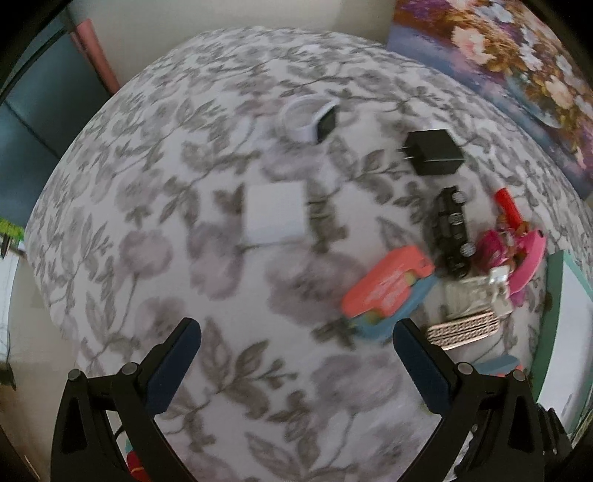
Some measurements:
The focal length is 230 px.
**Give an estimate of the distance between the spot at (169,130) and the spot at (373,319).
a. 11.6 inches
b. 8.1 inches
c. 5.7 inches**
a.

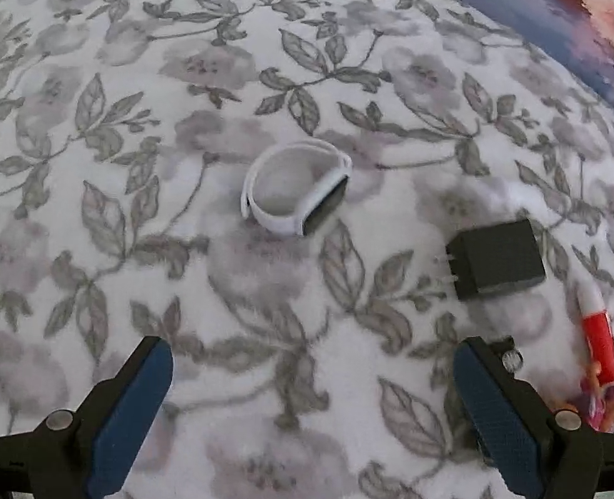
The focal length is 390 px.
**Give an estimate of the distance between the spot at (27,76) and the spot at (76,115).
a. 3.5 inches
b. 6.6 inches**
a.

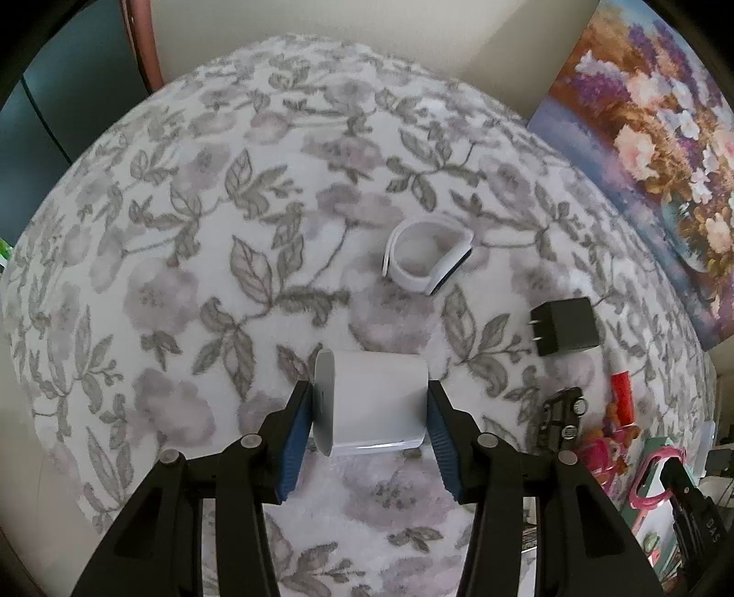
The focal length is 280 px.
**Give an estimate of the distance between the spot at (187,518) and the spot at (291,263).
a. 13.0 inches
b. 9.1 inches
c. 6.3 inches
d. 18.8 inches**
c.

